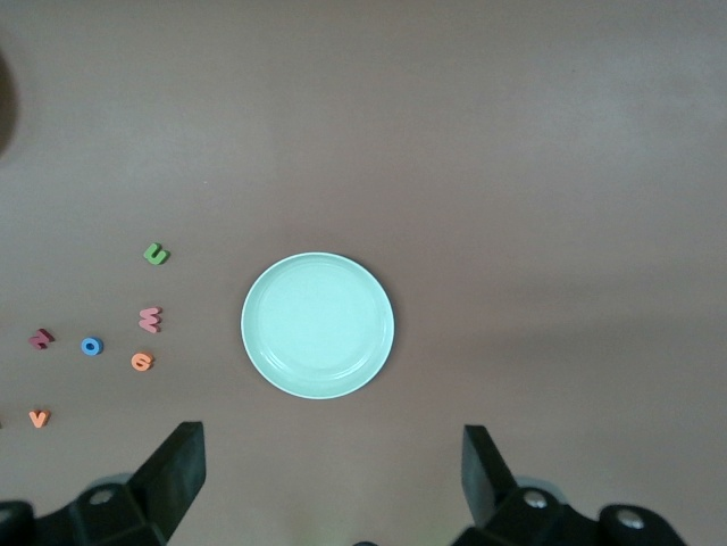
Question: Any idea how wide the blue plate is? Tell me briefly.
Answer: Somewhere near 0.199 m.

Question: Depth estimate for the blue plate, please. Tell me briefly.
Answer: About 0.593 m.

